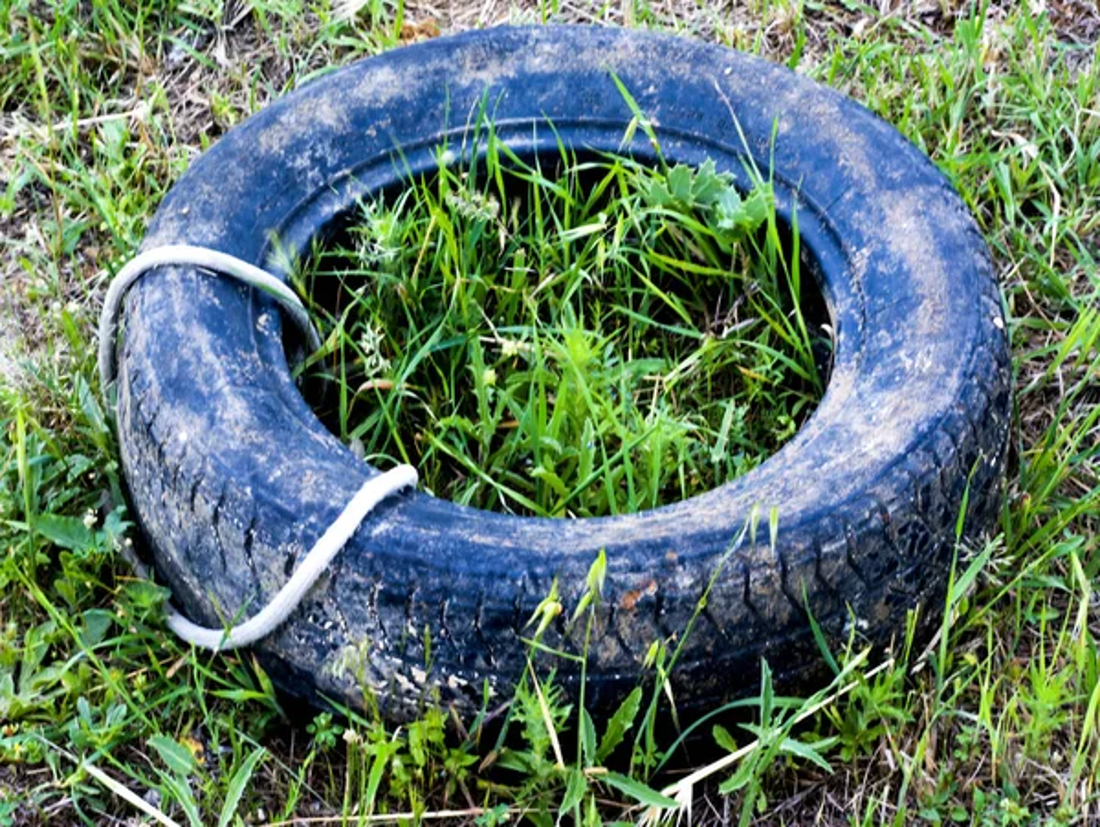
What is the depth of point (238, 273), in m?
2.523
